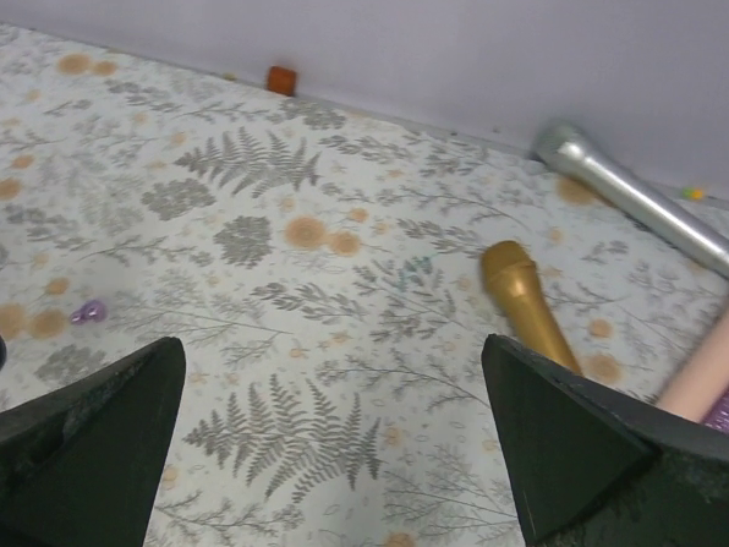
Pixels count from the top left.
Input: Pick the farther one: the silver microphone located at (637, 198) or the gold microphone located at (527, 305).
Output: silver microphone
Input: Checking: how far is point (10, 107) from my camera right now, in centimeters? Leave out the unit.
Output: 59.2
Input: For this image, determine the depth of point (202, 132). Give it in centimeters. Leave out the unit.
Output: 59.0
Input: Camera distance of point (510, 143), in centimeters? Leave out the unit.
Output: 61.8
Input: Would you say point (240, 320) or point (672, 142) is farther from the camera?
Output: point (672, 142)
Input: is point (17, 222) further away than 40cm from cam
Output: Yes
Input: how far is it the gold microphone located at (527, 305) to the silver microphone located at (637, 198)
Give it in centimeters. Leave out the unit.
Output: 18.9
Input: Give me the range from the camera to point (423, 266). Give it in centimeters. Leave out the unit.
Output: 51.7
